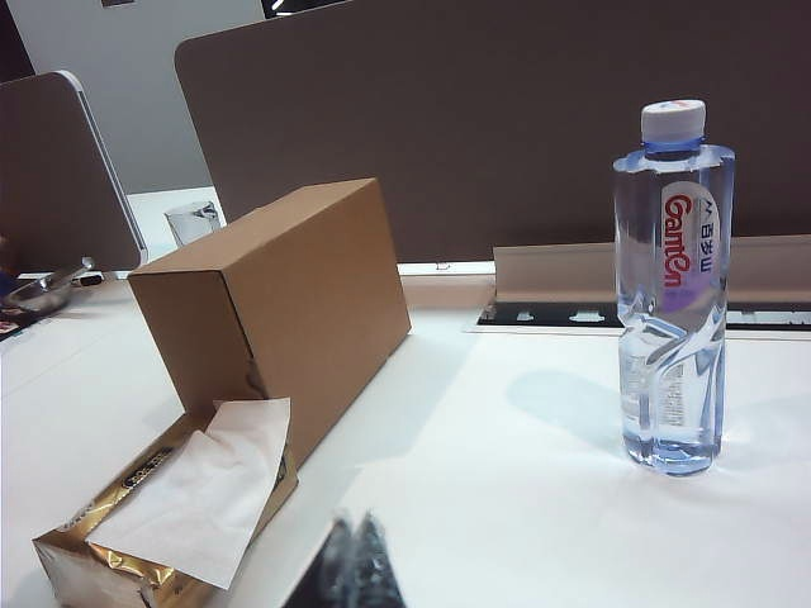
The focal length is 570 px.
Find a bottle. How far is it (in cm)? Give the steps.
Location: (672, 291)
Endpoints: (674, 100), (674, 475)
Apparent size = 475 - 100 = 375 px
Physical size ≈ 23.5 cm
Distance = focal length · physical size / apparent size = 570 · 23.5 / 375 = 35.7 cm
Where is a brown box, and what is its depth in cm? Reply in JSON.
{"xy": [280, 291], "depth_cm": 42.9}
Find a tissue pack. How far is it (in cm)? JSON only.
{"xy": [179, 507], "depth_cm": 35.4}
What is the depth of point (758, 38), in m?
0.53
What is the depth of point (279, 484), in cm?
41.5
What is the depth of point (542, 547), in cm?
34.9
